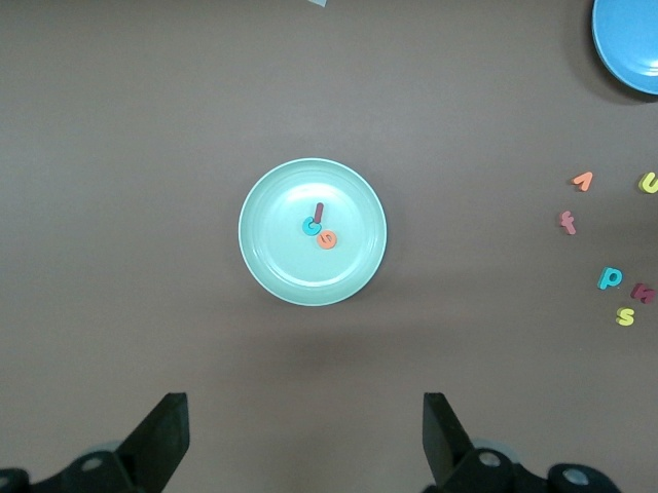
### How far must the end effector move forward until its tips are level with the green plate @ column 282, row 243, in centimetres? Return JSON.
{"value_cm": 38.8}

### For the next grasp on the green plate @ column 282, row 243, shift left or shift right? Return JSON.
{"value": "left"}

